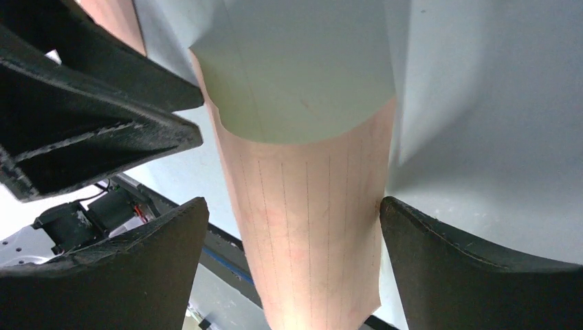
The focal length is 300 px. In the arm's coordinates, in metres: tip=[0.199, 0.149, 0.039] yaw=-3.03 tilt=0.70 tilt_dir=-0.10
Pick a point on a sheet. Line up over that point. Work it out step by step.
Sheet: pixel (316, 227)
Going straight down, the gripper lands at: (292, 200)
Error right in the picture ~ 0.018 m
Error up in the picture ~ -0.003 m
Picture right, in the arm's axes = (cos(yaw), sin(yaw)) = (cos(-3.03), sin(-3.03)) = (-0.994, -0.111)
Picture up, in the arm's axes = (-sin(yaw), cos(yaw)) = (0.111, -0.994)
Move = error right * picture right + error up * picture up = 0.018 * (-0.994, -0.111) + (-0.003) * (0.111, -0.994) = (-0.018, 0.001) m
Target = tip + move = (0.199, 0.149) + (-0.018, 0.001) = (0.181, 0.150) m
Length of the move = sqrt((-0.018)**2 + 0.001**2) = 0.018 m
Lined up before the move (within 0.02 m)? 0.018 < 0.02, so yes
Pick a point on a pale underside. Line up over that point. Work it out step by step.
Pale underside: pixel (295, 69)
Going straight down, the gripper lands at: (292, 200)
Error right in the picture ~ -0.025 m
Error up in the picture ~ 0.051 m
Picture right, in the arm's axes = (cos(yaw), sin(yaw)) = (cos(-3.03), sin(-3.03)) = (-0.994, -0.111)
Picture up, in the arm's axes = (-sin(yaw), cos(yaw)) = (0.111, -0.994)
Move = error right * picture right + error up * picture up = -0.025 * (-0.994, -0.111) + 0.051 * (0.111, -0.994) = (0.031, -0.048) m
Target = tip + move = (0.199, 0.149) + (0.031, -0.048) = (0.230, 0.101) m
Length of the move = sqrt(0.031**2 + (-0.048)**2) = 0.057 m
Lined up before the move (within 0.02 m)? 0.057 >= 0.02, so no
